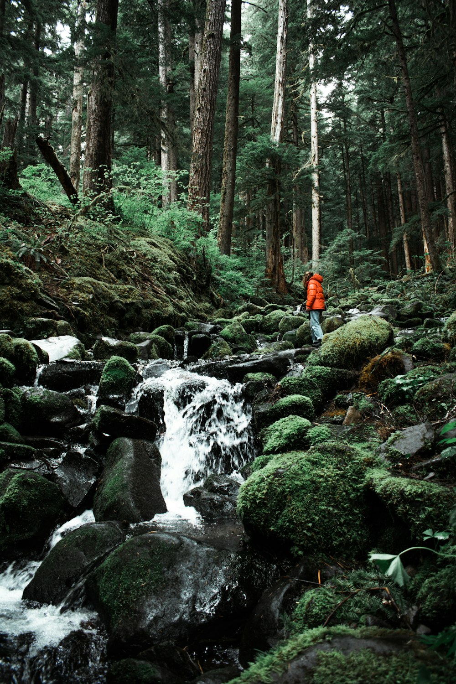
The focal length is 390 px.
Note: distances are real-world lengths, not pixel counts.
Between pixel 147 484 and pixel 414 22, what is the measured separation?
23.4m

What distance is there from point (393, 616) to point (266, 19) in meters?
34.5

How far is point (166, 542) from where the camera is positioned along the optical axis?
10.5ft

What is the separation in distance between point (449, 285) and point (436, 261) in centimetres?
168

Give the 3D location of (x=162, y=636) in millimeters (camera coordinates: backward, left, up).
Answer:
(-2643, 443, -1996)

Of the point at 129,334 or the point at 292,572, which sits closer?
the point at 292,572

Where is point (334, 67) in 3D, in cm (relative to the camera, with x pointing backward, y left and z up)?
(-1512, -411, 1062)

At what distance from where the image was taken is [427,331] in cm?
678

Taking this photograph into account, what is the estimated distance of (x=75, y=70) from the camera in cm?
1183

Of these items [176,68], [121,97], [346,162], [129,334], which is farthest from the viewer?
[346,162]

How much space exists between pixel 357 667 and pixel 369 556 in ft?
4.23

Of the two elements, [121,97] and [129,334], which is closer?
[129,334]

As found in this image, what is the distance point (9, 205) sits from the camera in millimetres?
10094

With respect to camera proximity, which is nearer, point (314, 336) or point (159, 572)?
point (159, 572)

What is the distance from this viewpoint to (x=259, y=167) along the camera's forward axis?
16.6 metres

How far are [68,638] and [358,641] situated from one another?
2.04 meters

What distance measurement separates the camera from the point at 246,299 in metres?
15.8

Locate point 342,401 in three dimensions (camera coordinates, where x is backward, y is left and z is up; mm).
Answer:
(-5453, -1596, -825)

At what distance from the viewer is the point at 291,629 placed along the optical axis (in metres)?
2.39

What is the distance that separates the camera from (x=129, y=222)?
1317cm

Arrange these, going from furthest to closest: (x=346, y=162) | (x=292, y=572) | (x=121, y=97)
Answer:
(x=346, y=162)
(x=121, y=97)
(x=292, y=572)

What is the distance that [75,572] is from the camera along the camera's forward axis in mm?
3283

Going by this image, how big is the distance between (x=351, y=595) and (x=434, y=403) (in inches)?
92.4
